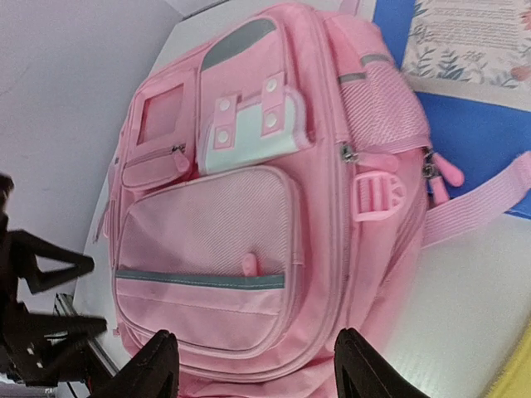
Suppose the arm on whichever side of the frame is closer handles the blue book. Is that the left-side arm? no
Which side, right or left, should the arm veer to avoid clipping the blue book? left
